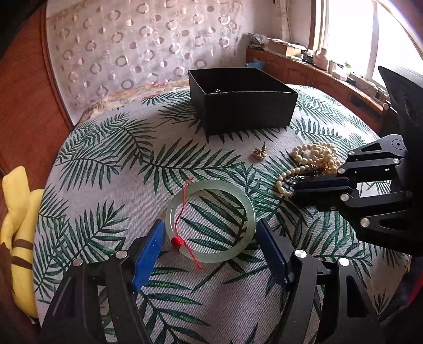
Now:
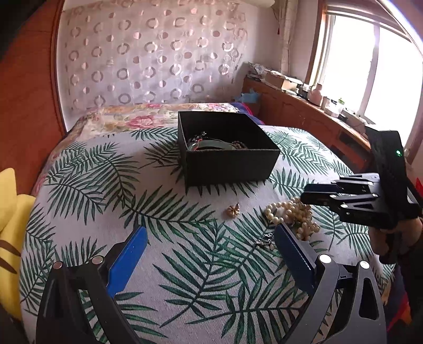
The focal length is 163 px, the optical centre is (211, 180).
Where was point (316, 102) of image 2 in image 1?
[322, 66]
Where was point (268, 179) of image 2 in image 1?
[289, 126]
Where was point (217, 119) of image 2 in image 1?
[228, 74]
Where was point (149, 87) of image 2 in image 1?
[150, 69]
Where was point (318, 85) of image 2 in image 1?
[322, 49]
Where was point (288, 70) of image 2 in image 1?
[290, 38]
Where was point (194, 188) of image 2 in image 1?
[216, 136]
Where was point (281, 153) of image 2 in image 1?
[297, 105]
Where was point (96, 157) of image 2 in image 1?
[108, 128]
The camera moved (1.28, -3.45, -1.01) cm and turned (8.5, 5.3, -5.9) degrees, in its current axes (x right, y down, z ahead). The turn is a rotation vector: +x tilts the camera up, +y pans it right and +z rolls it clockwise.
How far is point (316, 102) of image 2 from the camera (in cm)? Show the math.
Same point in image 1: (322, 66)
Lens distortion: too large to triangulate
Depth by eye ≈ 128.3 cm
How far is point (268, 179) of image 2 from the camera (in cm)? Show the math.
Same point in image 1: (289, 126)
Lens distortion: too large to triangulate
Depth by eye ≈ 24.4 cm
